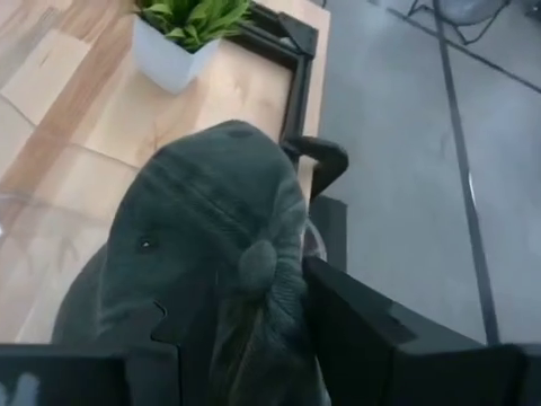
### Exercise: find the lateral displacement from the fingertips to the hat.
left 1.4 centimetres

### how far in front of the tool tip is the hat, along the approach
about 1.0 centimetres

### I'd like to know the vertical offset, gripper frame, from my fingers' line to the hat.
up 1.4 centimetres

